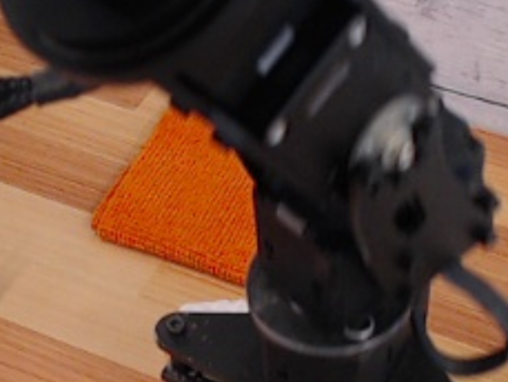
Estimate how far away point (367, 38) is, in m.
0.230
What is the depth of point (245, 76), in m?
0.227
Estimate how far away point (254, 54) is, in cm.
22.4
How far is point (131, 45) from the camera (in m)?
0.200
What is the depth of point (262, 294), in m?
0.315
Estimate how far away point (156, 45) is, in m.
0.193
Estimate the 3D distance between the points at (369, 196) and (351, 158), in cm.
0.9
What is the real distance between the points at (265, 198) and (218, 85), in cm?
6.9
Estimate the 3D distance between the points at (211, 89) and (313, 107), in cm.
2.1
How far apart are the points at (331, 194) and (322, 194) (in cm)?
0.2
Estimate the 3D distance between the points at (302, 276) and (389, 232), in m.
0.032
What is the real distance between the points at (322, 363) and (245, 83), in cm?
9.6
